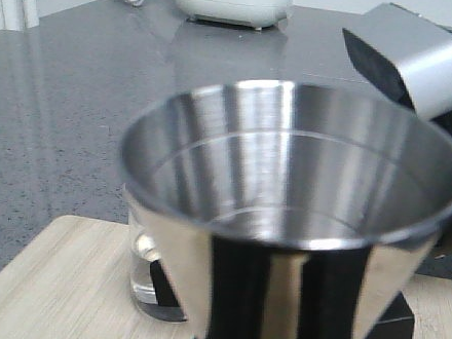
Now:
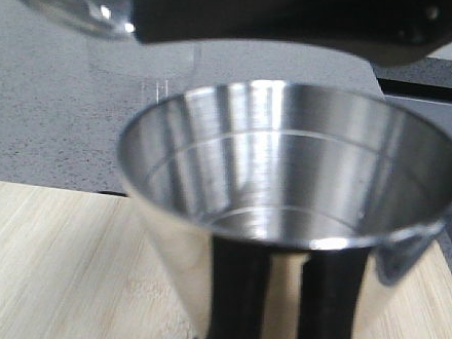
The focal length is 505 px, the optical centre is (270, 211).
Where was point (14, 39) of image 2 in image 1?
[118, 86]
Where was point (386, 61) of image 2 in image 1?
moved
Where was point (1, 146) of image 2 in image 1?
[109, 186]
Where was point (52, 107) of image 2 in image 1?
hidden
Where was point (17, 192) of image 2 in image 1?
[127, 232]
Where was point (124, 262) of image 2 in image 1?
hidden
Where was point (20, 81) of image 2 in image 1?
[123, 125]
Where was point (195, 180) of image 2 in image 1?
moved
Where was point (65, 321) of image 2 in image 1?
out of view
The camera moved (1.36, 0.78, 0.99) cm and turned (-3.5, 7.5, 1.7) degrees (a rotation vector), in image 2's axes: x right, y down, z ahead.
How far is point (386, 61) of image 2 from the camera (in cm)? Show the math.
Match in image 1: it moved, so can't triangulate
Depth by eye ≈ 12.4 cm
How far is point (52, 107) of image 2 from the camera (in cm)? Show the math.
Match in image 1: hidden, so can't triangulate
Depth by eye ≈ 40.6 cm
